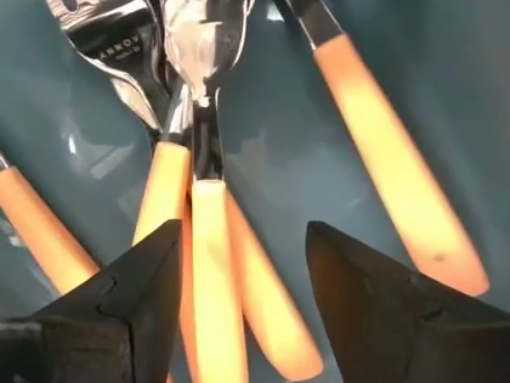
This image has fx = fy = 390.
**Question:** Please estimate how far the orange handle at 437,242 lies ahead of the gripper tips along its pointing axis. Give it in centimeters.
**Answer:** Approx. 0.5 cm.

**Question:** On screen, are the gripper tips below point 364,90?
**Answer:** Yes.

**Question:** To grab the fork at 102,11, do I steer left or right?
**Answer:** From what I can see, left.

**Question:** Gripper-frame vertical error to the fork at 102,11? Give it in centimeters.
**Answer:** It's 5.9 cm up in the gripper's frame.

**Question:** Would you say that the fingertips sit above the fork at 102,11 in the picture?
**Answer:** No.

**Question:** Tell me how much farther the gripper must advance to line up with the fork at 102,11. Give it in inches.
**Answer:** That'd be 0.8 in.

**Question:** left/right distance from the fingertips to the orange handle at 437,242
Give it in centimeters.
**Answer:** Estimate: 5.8 cm right.

